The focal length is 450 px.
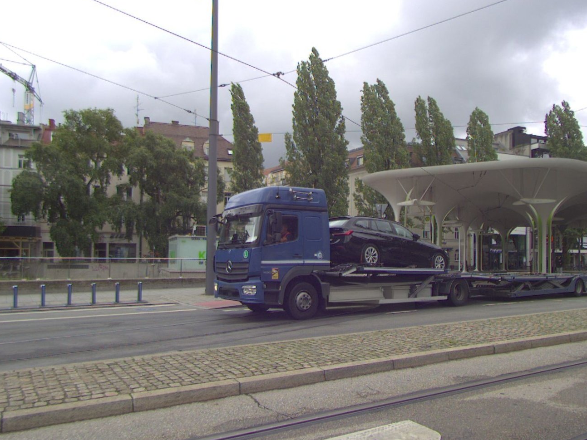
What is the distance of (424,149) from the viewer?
225 feet

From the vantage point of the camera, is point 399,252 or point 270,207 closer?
point 270,207

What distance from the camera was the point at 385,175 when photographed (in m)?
29.3

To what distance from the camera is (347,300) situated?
1111 centimetres

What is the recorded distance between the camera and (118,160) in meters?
53.3

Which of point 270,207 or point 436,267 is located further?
point 436,267

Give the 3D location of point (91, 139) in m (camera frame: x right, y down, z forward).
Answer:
(-21.38, -8.18, 47.01)

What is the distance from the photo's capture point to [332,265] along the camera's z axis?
1116cm

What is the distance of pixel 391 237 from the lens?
12359 mm

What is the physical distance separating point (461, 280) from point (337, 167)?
4701 centimetres

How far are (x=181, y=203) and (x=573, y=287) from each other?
38.6 metres

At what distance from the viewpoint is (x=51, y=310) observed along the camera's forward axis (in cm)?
1100

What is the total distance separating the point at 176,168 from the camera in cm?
4964

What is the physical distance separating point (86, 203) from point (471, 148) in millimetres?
56193

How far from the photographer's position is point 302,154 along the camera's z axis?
58809 mm

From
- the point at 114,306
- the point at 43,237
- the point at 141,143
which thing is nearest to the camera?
the point at 114,306

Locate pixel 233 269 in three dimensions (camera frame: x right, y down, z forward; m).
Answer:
(-1.57, 1.26, 11.66)

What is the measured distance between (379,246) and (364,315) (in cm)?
238

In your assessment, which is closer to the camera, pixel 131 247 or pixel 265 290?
pixel 265 290

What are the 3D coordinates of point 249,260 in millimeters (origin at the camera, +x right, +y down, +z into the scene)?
(-1052, 926, 10544)

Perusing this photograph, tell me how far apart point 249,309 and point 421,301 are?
5560 millimetres

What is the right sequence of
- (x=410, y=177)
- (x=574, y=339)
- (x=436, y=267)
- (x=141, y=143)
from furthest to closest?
1. (x=141, y=143)
2. (x=410, y=177)
3. (x=436, y=267)
4. (x=574, y=339)

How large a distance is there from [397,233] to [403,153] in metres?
55.0
